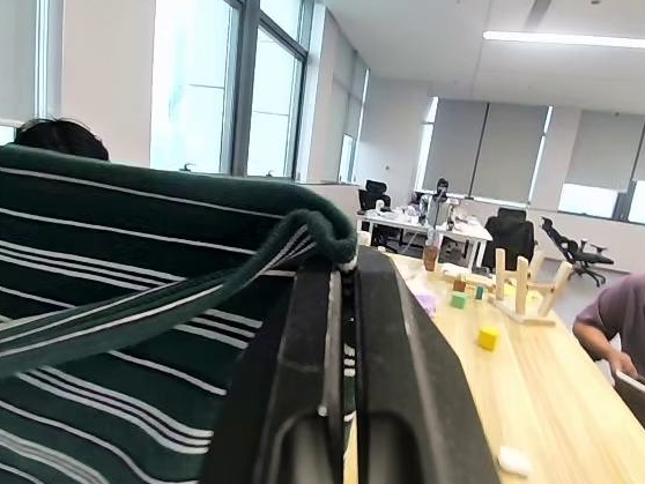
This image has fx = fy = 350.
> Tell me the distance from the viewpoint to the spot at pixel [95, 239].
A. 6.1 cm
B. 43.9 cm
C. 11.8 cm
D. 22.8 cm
C. 11.8 cm
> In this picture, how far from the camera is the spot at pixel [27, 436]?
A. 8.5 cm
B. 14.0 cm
B. 14.0 cm
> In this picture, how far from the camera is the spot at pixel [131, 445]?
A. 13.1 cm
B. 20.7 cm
A. 13.1 cm
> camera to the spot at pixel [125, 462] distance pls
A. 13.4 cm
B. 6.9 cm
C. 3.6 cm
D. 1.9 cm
A. 13.4 cm
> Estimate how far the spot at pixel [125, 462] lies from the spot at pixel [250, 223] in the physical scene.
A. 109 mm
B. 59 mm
A. 109 mm
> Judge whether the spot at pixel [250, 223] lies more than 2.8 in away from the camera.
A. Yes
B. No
A. Yes
